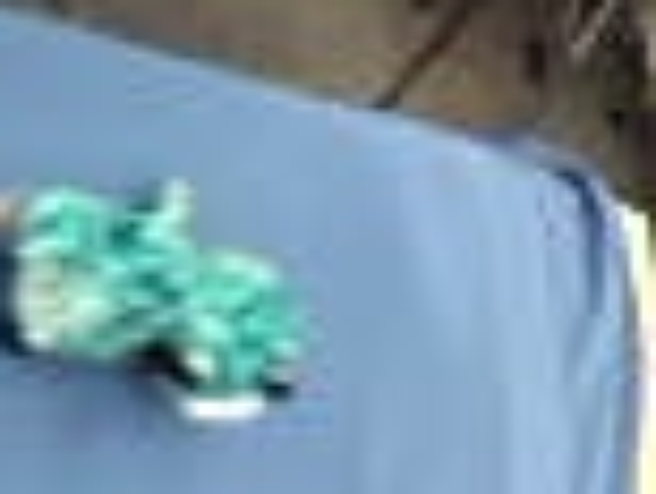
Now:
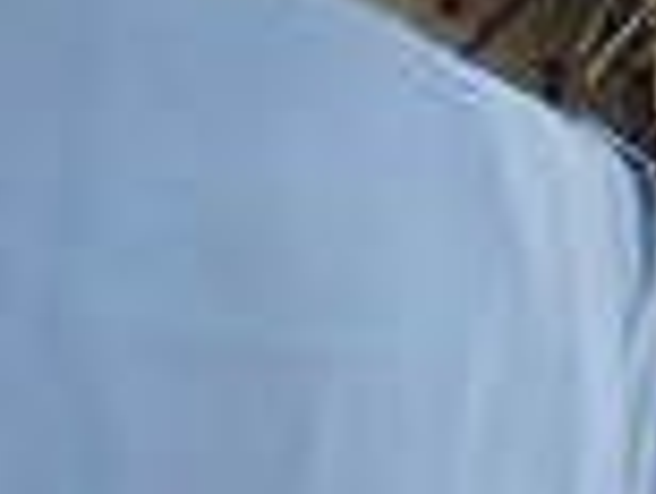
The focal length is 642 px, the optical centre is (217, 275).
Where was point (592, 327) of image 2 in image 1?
[527, 367]
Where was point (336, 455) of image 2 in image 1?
out of view
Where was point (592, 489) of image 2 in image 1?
out of view
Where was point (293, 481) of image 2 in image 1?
out of view
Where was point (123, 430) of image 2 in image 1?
out of view
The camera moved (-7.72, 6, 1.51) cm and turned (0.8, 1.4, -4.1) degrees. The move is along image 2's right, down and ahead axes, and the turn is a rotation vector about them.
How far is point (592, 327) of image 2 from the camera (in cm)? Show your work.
Match in image 1: (527, 367)
Lens distortion: too large to triangulate
Depth by eye ≈ 50.9 cm
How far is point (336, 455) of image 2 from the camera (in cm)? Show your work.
Match in image 1: out of view, so can't triangulate
Depth by eye ≈ 33.4 cm
